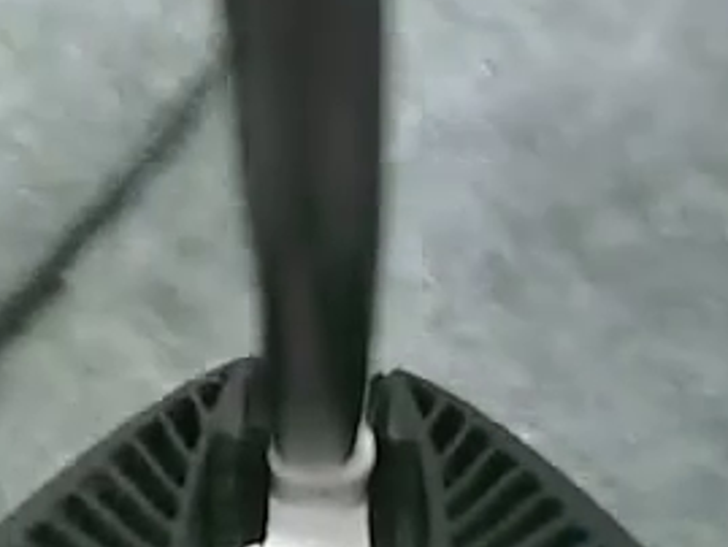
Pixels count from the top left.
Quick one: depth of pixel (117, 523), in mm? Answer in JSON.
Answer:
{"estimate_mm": 102}
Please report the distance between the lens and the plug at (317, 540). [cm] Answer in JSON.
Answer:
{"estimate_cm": 12.7}
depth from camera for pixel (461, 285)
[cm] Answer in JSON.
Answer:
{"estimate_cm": 22.7}
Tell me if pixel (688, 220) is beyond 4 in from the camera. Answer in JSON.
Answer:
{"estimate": true}
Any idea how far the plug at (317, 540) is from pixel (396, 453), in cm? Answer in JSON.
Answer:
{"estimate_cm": 1.5}
